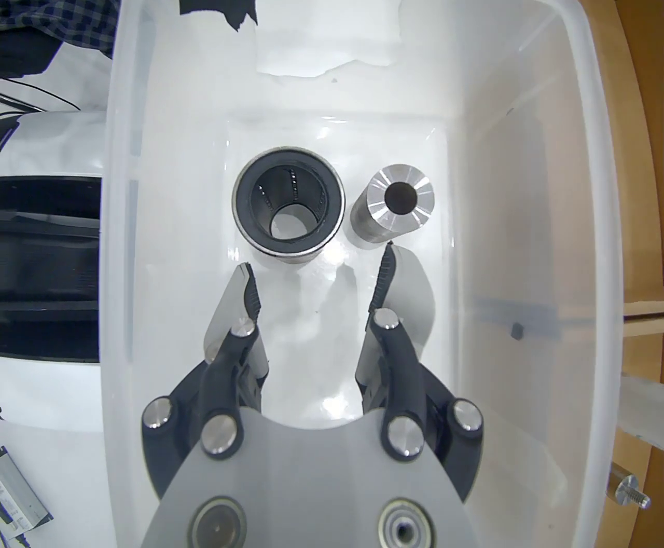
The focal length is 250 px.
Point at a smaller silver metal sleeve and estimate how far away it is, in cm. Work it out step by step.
Pixel: (393, 210)
Edge pixels: (365, 187), (421, 226)
Span in the image = √((421 − 365)² + (226 − 187)²) = 68 px
Real span ≈ 3.6 cm
Depth = focal length × real span / span in the image = 250 × 3.6 / 68 = 13.2 cm
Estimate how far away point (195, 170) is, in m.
0.152
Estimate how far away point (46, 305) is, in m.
0.443
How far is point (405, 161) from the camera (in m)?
0.183
